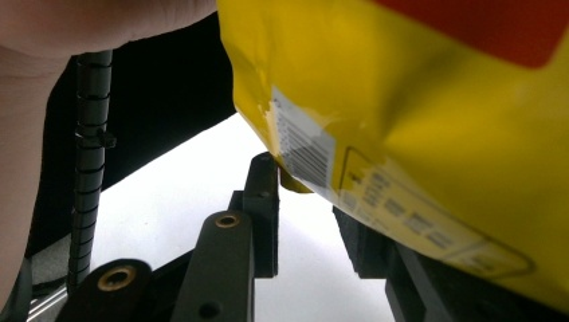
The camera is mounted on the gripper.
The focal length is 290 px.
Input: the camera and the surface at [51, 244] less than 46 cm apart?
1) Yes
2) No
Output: 2)
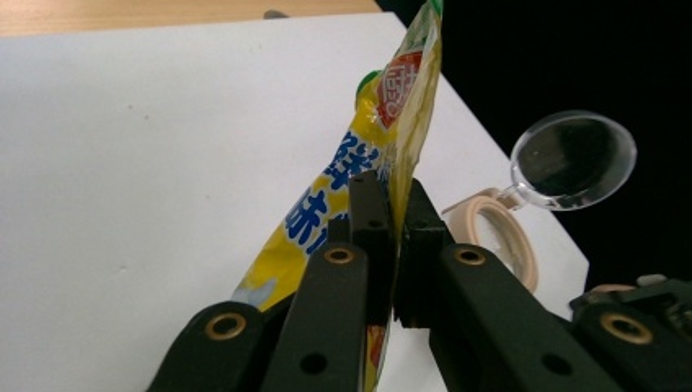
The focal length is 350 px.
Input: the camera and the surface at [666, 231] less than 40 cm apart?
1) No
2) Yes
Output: 1)
